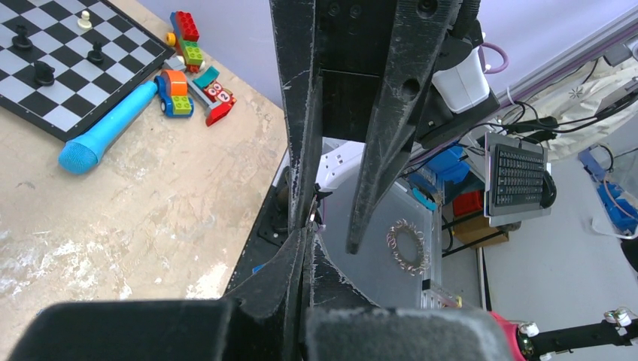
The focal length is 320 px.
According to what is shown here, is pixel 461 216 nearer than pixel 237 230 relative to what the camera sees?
No

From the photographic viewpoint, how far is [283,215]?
709 mm

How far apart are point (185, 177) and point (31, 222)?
233 millimetres

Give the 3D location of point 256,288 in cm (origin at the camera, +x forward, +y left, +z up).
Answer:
(8.1, 1.7, -2.6)

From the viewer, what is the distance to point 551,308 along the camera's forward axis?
86.75 inches

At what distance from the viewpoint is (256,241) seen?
64.9cm

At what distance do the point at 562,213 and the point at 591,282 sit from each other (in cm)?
58.1

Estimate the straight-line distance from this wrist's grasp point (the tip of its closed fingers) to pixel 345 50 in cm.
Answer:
9.0

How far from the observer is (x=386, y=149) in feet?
0.482

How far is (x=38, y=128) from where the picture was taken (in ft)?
1.648

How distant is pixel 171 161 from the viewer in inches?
24.22

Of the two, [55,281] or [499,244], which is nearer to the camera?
[55,281]

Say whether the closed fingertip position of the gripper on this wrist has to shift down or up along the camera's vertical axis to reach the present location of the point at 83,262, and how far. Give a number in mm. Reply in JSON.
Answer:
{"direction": "down", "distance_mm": 92}

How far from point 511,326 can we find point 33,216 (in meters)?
1.151

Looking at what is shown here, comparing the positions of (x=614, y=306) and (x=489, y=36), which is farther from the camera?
(x=614, y=306)

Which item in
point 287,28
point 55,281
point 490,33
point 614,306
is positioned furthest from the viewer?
point 614,306

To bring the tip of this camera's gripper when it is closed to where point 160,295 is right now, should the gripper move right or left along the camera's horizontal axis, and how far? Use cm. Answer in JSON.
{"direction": "left", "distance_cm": 25.1}

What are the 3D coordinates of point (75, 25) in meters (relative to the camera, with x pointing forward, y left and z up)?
(0.591, 0.460, 0.292)

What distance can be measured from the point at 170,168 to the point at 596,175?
318.7 centimetres

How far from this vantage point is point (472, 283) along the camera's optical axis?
2585 mm

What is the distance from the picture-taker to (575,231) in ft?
7.834

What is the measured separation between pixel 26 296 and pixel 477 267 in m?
2.931

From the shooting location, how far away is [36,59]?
525mm

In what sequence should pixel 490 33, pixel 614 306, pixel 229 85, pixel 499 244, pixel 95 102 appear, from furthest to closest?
pixel 499 244 > pixel 614 306 > pixel 229 85 > pixel 490 33 > pixel 95 102

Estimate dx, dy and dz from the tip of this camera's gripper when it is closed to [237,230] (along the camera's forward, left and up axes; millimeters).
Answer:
(491, 164, -69)

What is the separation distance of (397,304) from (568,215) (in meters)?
2.401

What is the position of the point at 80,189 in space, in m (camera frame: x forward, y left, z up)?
(0.503, 0.382, -0.009)
